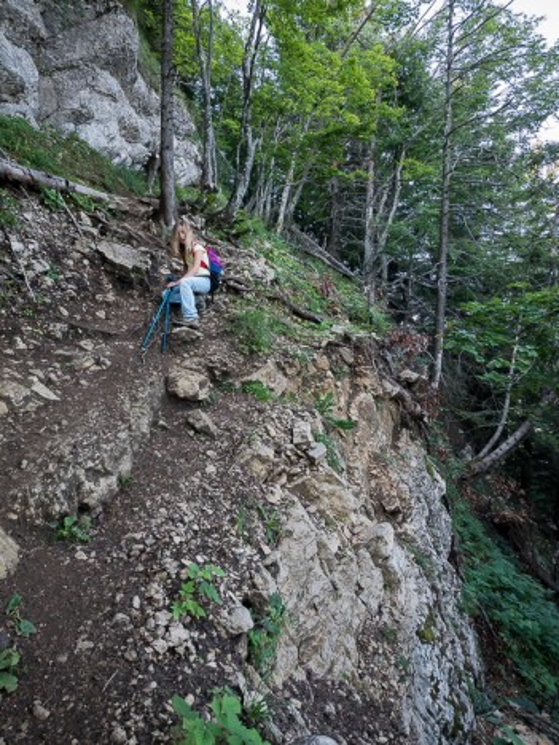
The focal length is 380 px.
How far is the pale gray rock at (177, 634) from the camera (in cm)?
237.7
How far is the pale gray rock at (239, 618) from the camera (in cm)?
263.7
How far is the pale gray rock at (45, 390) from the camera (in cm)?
345.3
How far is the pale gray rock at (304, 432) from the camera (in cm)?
440.6
